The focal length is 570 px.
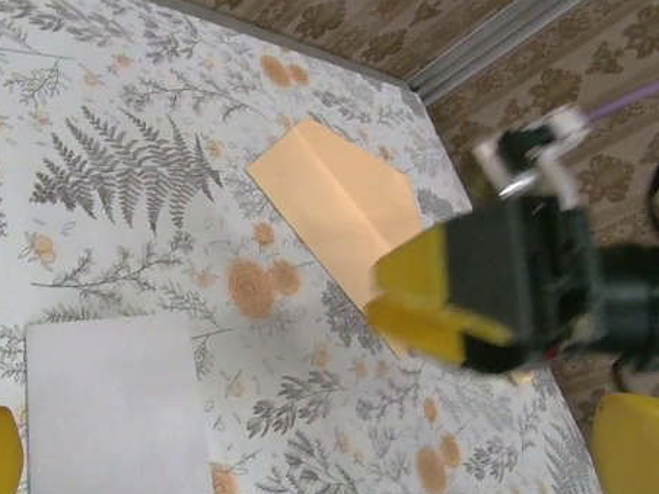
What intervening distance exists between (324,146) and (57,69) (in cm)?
27.8

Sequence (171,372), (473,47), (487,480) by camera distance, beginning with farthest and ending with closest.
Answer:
(473,47), (487,480), (171,372)

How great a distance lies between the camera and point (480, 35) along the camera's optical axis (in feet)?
2.749

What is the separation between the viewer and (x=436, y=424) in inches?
20.49

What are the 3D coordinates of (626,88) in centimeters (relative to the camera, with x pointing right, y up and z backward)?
(38.7, 20.8, -75.6)

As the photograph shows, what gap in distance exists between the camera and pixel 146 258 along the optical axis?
36.0 cm

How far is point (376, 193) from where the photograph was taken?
0.618 meters

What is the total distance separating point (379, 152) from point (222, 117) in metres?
0.249

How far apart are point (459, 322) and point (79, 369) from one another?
0.633 ft

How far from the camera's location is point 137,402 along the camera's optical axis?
11.47 inches

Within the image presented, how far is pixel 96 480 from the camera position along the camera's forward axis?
0.912ft

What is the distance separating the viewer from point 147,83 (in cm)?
42.9

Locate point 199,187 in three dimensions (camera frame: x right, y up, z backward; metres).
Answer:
(-0.099, 0.045, -0.424)

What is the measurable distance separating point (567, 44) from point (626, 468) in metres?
0.823

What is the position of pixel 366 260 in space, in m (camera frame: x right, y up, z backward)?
(0.035, -0.012, -0.552)

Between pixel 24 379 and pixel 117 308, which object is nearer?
pixel 24 379

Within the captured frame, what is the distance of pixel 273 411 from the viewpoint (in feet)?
1.261

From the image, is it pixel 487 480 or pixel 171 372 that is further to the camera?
pixel 487 480

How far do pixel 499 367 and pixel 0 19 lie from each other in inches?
14.84

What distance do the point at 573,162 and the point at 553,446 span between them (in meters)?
0.374

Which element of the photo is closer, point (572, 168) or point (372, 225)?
point (372, 225)

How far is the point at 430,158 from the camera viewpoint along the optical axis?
0.785m

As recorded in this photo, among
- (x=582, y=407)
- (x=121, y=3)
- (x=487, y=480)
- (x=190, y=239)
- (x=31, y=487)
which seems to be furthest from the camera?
(x=582, y=407)
